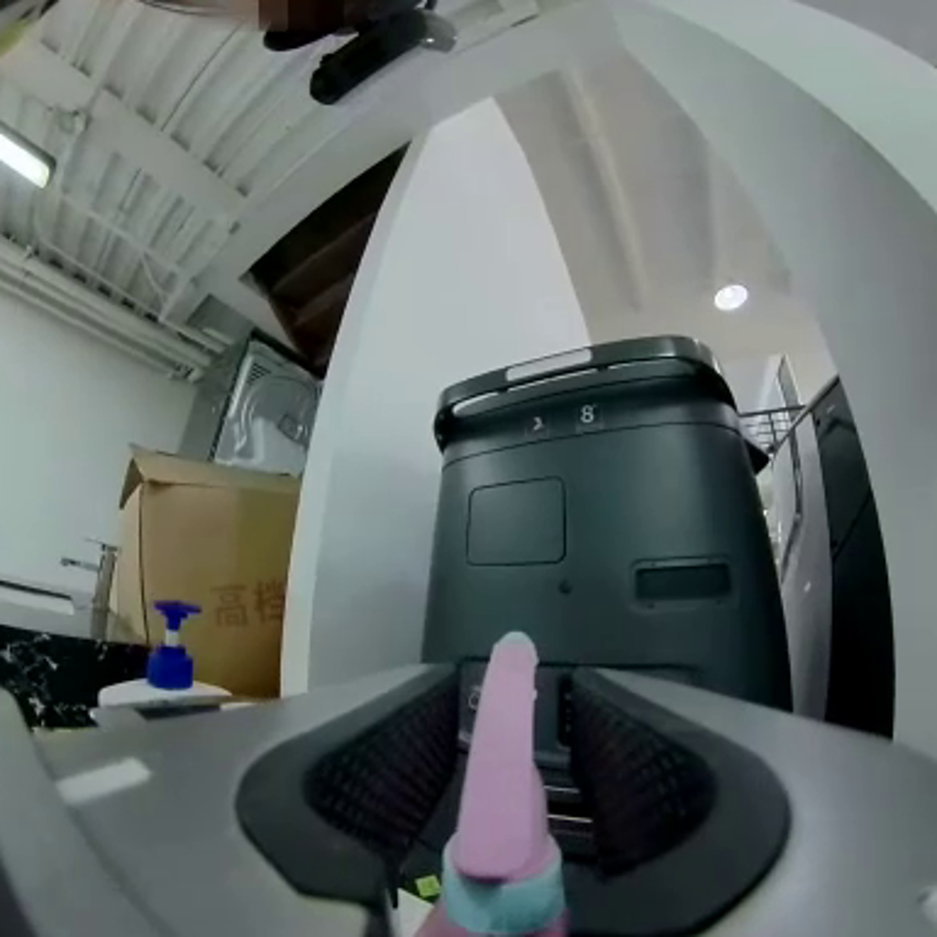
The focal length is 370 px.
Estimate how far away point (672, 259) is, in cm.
457.2
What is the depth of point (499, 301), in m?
1.39
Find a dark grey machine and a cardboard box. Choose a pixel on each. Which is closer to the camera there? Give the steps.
Dark grey machine: pixel (591, 511), depth ≈ 48.5 cm
Cardboard box: pixel (215, 569), depth ≈ 60.6 cm
Compare the depths: 48.5 < 60.6
Answer: dark grey machine
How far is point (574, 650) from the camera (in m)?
0.44
